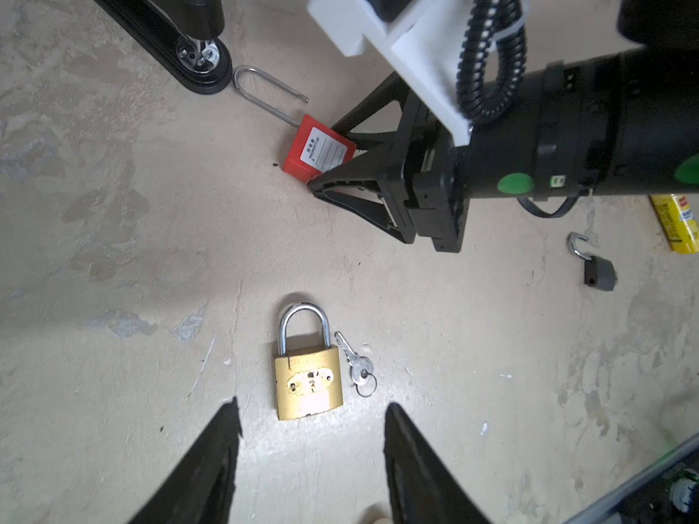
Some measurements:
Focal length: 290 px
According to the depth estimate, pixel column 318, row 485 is 9 in from the camera.
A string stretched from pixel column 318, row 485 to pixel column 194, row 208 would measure 8 in.
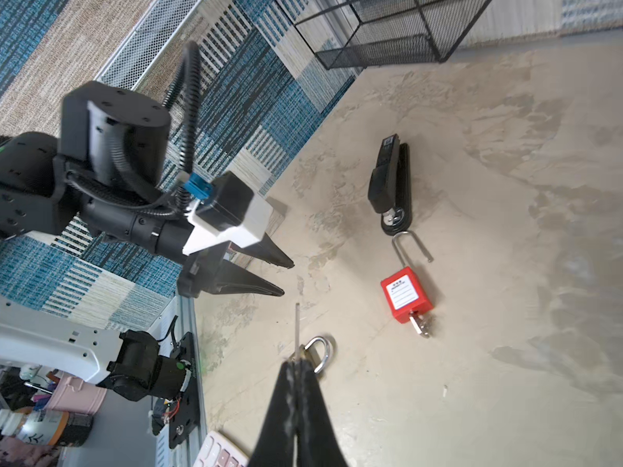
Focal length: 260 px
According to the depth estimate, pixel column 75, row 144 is 8 in from the camera.
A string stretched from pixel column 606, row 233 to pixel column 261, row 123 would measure 25 in.
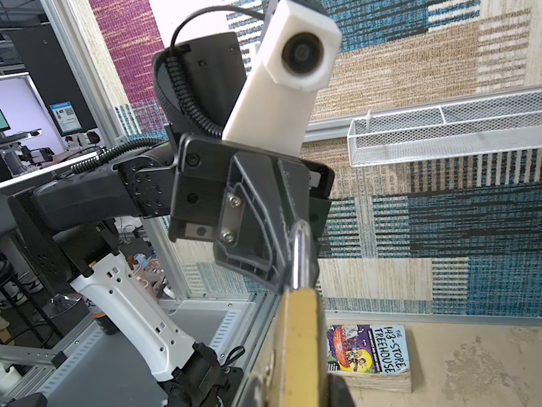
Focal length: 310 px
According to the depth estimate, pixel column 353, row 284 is 29 in from the camera.
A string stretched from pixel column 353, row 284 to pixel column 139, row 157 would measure 23 in.
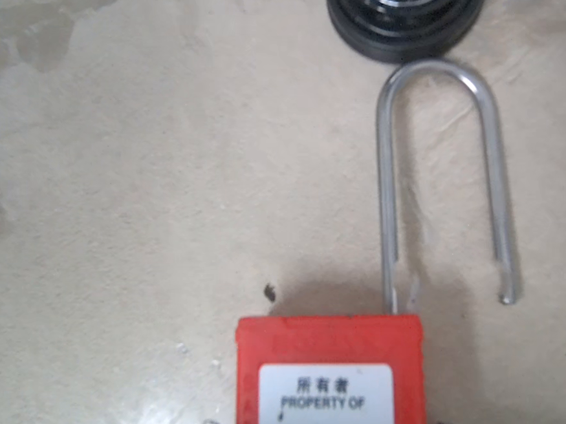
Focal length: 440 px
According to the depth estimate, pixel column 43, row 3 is 6 in from the camera.
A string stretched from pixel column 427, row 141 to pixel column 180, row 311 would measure 3 in.
